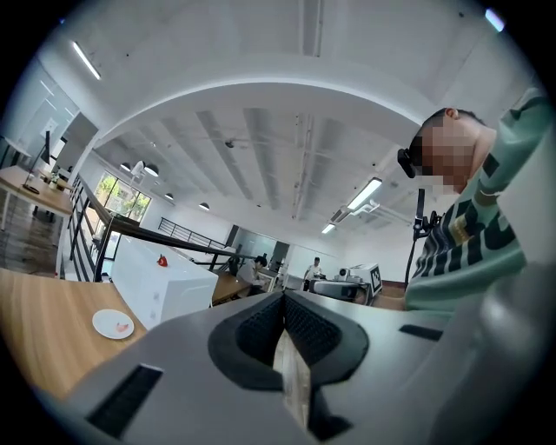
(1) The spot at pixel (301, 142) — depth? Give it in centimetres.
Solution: Looks like 240.3 centimetres.
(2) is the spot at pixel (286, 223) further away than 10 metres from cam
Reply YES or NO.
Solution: NO
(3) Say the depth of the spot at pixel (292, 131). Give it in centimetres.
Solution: Roughly 234.3 centimetres from the viewpoint.
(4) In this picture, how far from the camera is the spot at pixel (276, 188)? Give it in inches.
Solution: About 186.9 inches from the camera.
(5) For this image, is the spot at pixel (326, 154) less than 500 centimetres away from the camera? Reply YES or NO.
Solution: YES
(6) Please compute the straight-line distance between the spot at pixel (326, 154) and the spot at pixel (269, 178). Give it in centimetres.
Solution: Estimated: 228.1 centimetres.
